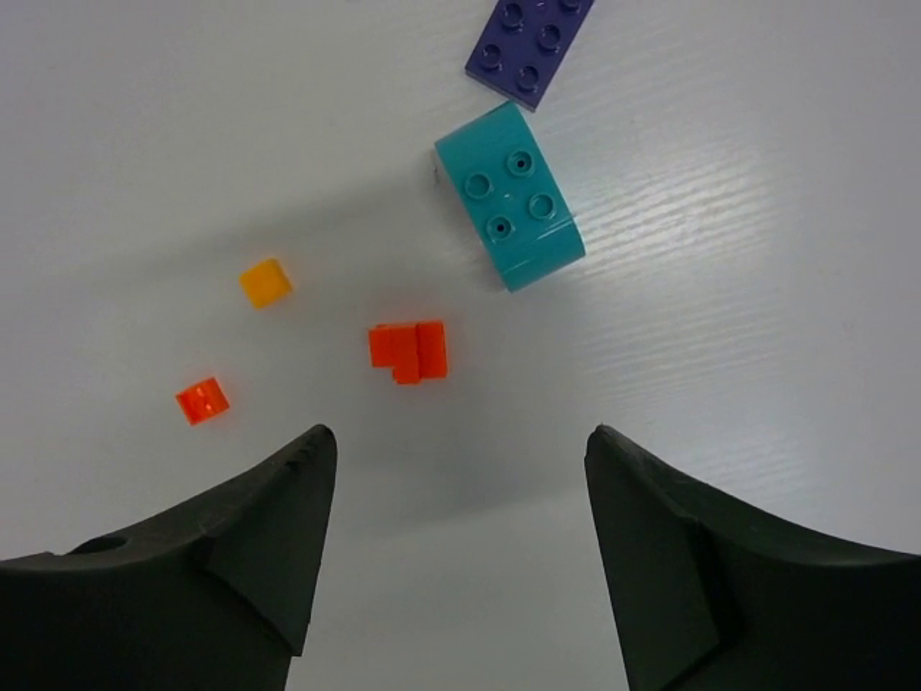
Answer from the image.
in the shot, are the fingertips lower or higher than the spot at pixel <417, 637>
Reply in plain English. In the shot, the fingertips appear higher than the spot at pixel <417, 637>.
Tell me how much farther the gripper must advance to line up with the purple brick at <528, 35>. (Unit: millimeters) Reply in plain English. Along the tool axis, the purple brick at <528, 35> sits beyond the tool tip by 149 millimeters.
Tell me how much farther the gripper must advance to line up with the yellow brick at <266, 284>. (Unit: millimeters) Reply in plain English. Along the tool axis, the yellow brick at <266, 284> sits beyond the tool tip by 97 millimeters.
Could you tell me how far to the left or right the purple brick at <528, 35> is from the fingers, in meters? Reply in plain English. Measured left/right from the fingertips, the purple brick at <528, 35> sits 0.027 meters right.
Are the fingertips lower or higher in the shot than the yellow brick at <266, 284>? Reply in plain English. In the shot, the fingertips appear lower than the yellow brick at <266, 284>.
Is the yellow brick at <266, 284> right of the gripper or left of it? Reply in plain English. The yellow brick at <266, 284> lies to the gripper's left.
